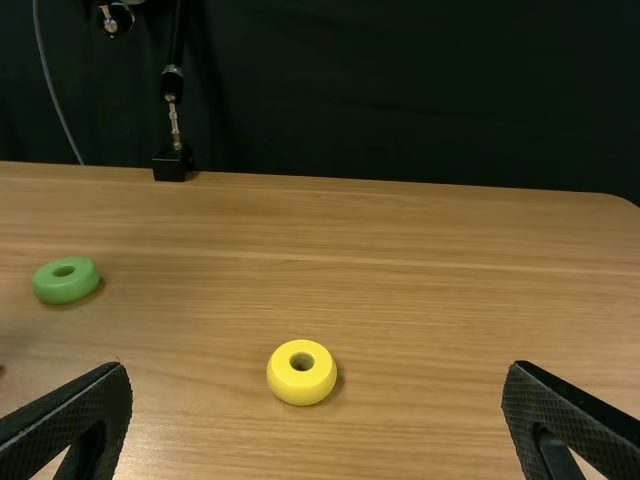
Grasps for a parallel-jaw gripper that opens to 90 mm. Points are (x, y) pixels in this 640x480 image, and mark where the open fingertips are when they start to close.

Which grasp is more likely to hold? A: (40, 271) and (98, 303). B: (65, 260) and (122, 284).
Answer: A

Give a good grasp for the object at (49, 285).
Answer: [[23, 300], [112, 272]]

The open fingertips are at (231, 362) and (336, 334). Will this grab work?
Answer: No

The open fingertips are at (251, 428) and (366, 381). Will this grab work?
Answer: No

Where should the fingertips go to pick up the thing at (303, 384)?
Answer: [[252, 378], [351, 381]]

